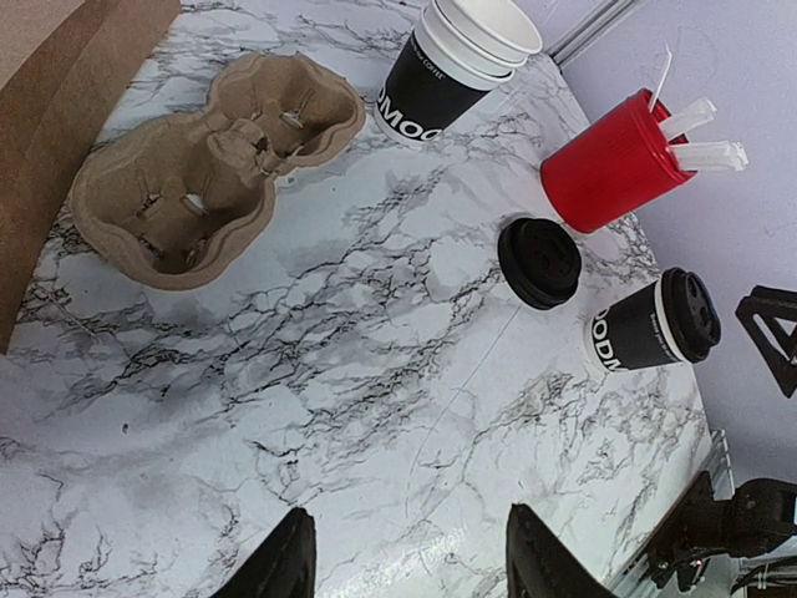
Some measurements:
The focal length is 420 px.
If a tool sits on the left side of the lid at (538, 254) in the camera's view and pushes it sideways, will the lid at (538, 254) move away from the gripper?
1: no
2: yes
2
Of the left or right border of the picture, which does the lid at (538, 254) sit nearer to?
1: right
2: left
1
